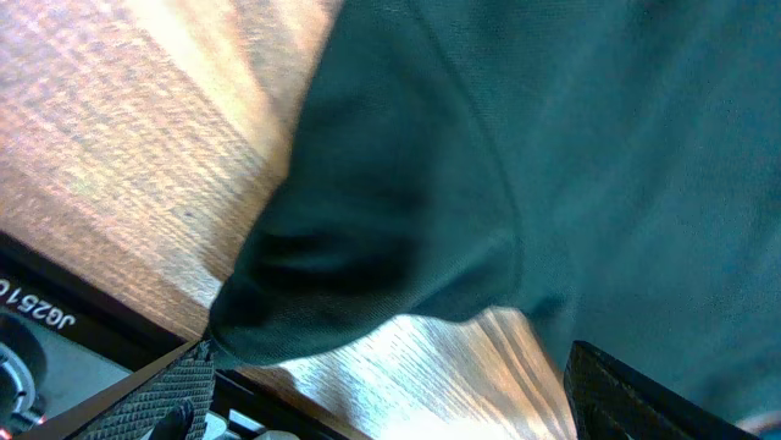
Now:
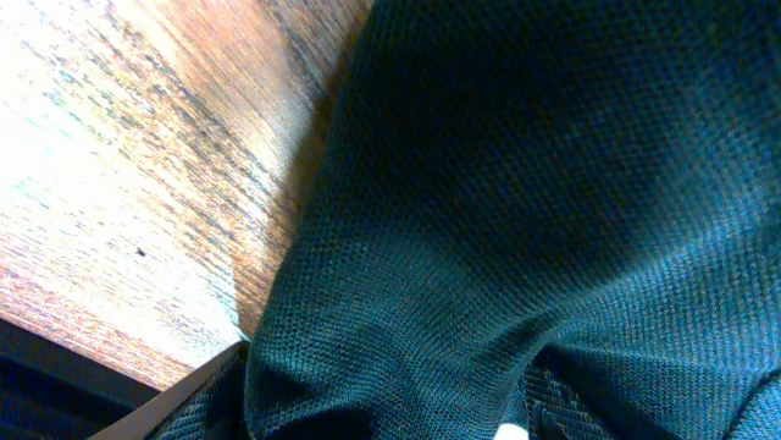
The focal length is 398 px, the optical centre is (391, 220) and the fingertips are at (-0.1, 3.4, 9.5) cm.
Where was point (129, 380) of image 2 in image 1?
[158, 327]
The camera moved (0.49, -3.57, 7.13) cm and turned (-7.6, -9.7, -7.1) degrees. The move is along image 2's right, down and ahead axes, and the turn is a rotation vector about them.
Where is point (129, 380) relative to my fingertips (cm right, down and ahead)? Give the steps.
In image 1: (158, 327)
Lens distortion: small
Without the rotation = (158, 327) rotated by (7.6, 9.7, 7.1) degrees = (238, 243)
Shift in y = 243 - 380 = -137 px
Pixels from centre = 243 - 220 = 23 px
Depth = (focal length * move down - pixels from centre * move ahead) / shift = (398 * (-3.57) - 23 * 7.13) / (-137) = (-1420.86 - 163.99) / (-137) = -1584.85 / (-137) = 11.6 cm
Right of the camera: about -7.8 cm
Down from the camera: about 4.7 cm
Offset = (right, down, depth) - fingertips = (-7.8, 4.7, 11.6) - (-0.1, 3.4, 9.5) = (-7.7, 1.3, 2.1) cm
Would the fingertips close on that exact spot? no
